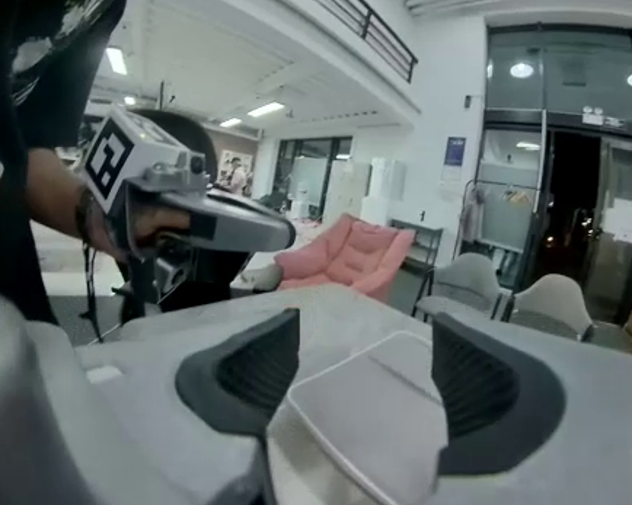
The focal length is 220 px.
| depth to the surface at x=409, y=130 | 312.6 cm |
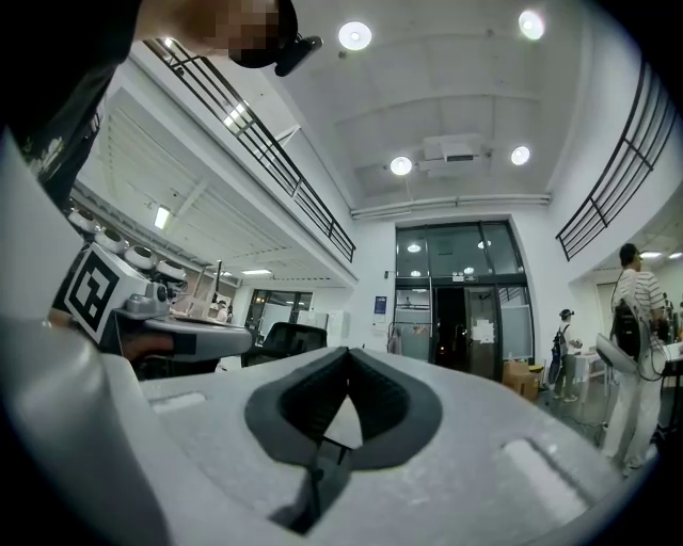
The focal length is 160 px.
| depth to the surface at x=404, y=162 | 346.2 cm |
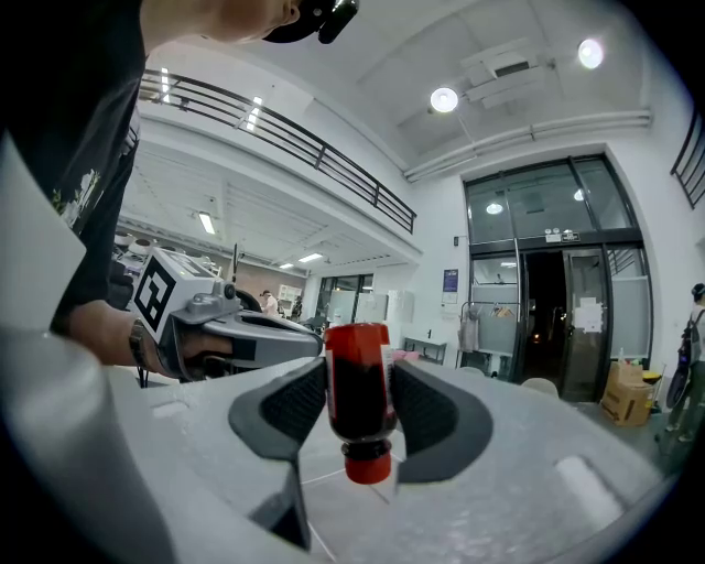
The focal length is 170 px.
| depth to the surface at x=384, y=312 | 370.8 cm |
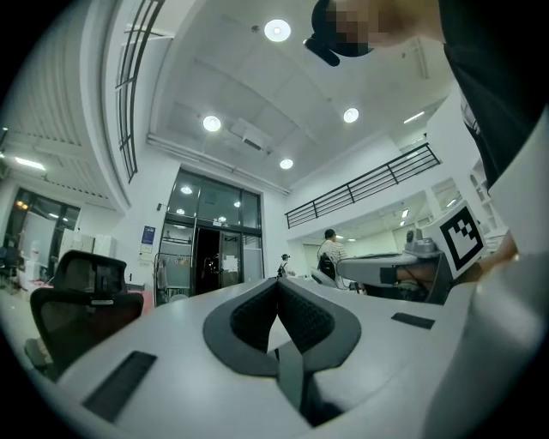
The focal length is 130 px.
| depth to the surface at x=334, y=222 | 460.2 cm |
